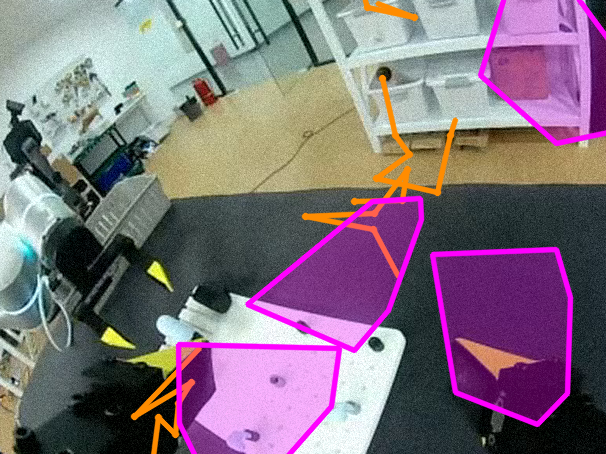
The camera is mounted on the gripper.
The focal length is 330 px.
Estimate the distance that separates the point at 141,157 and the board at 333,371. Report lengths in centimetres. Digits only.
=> 416.2
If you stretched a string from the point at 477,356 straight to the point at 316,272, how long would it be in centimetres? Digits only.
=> 29.5
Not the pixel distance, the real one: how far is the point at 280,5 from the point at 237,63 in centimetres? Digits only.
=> 103.3
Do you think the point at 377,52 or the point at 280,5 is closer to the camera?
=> point at 377,52
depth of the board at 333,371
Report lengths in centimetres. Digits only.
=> 27.7
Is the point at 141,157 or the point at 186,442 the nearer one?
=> point at 186,442
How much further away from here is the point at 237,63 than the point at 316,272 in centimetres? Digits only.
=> 339.7
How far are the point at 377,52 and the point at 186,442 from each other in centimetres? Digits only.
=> 151.4
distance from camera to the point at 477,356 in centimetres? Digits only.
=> 8.2
